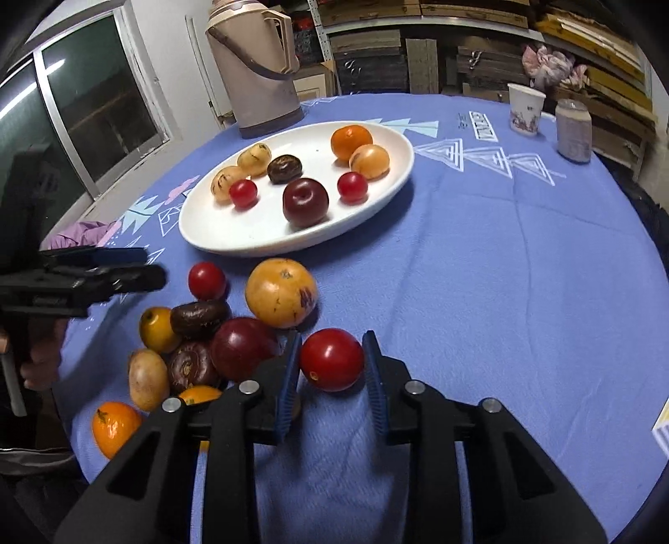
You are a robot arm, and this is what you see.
Which is closest to the camera between the spot at pixel 174,360 and the spot at pixel 245,73?
The spot at pixel 174,360 is nearer.

Next: the spot at pixel 250,85 or the spot at pixel 197,140, which is closer to the camera?
The spot at pixel 250,85 is nearer.

How far from the camera would you say the spot at pixel 494,255 is?
Looks like 16.3 cm.

Measure the spot at pixel 245,73 to the spot at pixel 373,438, straight line.
It's about 59.0 cm.

The spot at pixel 466,324 is how far from the camera?
13.6 cm.

In this picture, how far from the camera is the spot at pixel 373,438?
Estimated at 10.9 cm.

If I drew a straight line from the spot at pixel 197,140 to the spot at pixel 250,85, how long would it be?
Looks like 114.9 cm.

